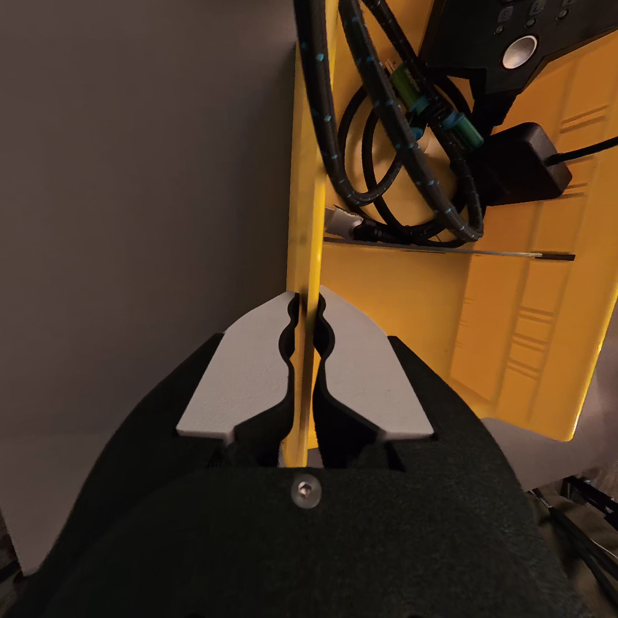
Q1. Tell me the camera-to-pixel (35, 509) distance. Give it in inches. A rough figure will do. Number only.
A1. 8

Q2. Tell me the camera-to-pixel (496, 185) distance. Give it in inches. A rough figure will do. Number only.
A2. 8

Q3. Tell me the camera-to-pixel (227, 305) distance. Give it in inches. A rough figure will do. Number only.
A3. 8

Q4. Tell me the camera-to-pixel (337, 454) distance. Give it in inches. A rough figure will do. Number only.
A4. 9

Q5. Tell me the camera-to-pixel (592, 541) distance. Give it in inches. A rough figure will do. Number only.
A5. 16

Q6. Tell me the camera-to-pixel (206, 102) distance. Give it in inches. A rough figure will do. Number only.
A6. 7

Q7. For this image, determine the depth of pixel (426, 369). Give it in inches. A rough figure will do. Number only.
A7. 3

